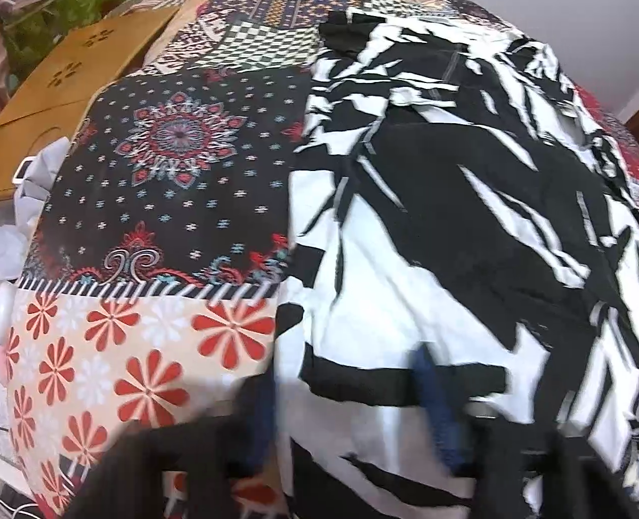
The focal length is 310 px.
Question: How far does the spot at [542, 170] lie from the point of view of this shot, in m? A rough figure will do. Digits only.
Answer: 0.16

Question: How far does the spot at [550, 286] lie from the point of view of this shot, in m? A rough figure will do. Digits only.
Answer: 0.12

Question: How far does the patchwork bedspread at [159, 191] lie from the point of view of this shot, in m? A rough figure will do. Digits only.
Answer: 0.18

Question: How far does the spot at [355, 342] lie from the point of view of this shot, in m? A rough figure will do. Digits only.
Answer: 0.11

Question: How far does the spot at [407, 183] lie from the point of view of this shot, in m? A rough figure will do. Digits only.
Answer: 0.16

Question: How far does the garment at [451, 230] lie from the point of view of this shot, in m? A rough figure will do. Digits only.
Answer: 0.14

